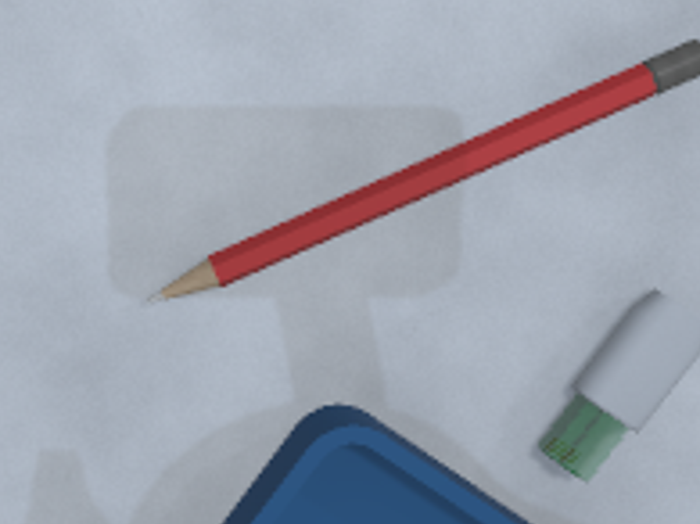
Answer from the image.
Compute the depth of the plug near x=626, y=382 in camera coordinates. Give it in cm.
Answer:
32.0
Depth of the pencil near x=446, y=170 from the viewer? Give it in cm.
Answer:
30.8
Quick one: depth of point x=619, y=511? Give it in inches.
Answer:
13.4
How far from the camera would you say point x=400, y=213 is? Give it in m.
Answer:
0.315
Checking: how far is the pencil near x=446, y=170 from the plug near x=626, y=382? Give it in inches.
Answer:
2.4
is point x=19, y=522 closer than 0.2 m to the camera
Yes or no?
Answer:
No.
